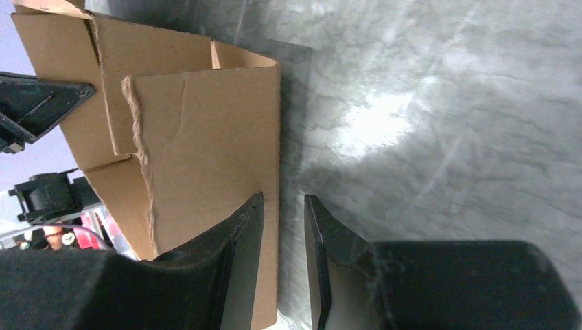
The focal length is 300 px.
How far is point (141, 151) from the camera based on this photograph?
0.12 metres

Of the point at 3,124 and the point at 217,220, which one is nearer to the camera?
the point at 217,220

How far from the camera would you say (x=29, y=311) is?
2.9 centimetres

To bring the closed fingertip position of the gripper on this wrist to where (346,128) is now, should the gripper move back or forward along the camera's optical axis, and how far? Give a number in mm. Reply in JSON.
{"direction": "back", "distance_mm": 25}

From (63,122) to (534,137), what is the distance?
1.400 feet

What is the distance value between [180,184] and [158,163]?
14 millimetres

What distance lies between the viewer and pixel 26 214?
502 millimetres

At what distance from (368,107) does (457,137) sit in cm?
3.4

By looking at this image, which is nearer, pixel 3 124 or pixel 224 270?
pixel 224 270

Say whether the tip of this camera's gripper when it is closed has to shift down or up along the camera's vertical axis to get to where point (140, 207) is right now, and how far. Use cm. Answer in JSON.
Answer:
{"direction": "down", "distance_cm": 2.6}

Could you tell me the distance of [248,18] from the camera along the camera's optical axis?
0.15 m

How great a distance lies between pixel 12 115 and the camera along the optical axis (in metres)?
0.30

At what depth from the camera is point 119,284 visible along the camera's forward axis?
35 mm

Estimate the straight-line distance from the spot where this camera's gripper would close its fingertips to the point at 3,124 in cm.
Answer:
32.6

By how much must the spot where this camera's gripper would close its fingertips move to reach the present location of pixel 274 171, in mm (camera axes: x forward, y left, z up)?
(2, 6, 15)

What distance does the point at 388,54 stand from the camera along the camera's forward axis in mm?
101

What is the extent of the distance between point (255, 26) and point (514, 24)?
11.1 cm

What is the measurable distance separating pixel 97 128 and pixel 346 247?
390 mm

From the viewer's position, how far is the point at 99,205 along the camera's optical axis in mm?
584

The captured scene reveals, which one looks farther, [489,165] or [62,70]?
[62,70]

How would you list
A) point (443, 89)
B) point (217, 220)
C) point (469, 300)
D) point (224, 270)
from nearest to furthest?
point (469, 300) < point (224, 270) < point (443, 89) < point (217, 220)

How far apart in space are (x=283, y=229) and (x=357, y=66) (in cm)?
10.9

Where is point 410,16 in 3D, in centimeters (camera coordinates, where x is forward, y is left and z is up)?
(9.3, -3.6, 4.6)

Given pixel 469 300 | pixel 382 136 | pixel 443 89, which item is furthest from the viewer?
pixel 382 136

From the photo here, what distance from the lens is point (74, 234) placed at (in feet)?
4.62

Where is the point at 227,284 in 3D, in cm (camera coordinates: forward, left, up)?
(7.2, 1.7, -2.9)

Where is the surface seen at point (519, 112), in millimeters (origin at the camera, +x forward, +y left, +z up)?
(79, -60, 14)
